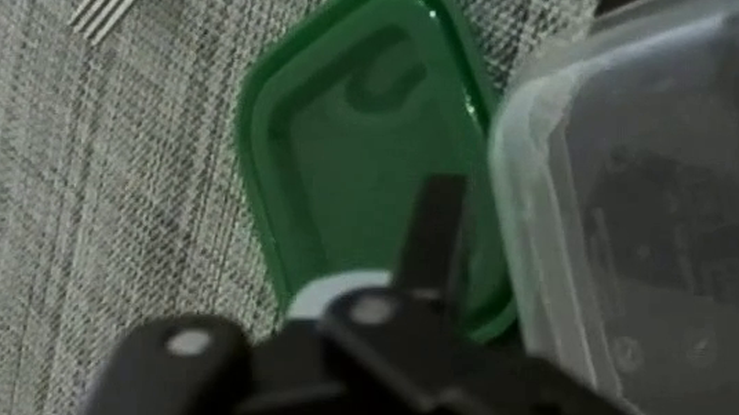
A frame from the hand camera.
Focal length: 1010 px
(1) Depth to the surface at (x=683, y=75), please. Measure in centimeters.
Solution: About 18.3 cm.
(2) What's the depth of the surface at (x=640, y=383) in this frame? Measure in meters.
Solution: About 0.198 m.
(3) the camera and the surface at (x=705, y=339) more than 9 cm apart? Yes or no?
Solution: Yes.
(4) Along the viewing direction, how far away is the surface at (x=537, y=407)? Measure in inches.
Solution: About 3.7 in.
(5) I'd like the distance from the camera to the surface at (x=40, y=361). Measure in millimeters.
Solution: About 397 mm.
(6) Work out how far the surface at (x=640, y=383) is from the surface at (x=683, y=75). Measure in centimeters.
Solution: About 6.2 cm.
